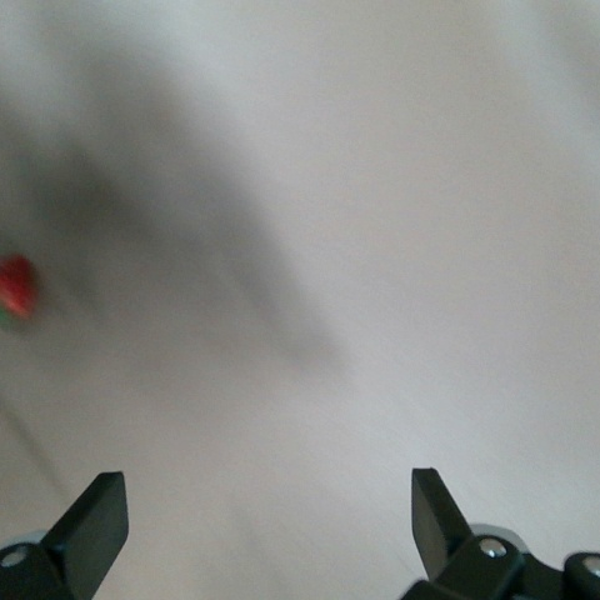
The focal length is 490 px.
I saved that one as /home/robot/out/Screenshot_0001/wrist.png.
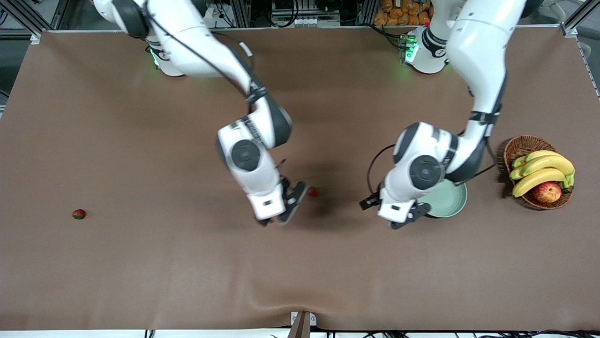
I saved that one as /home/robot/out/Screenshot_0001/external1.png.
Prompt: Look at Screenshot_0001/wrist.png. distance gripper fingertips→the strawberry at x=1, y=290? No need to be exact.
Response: 0.19 metres

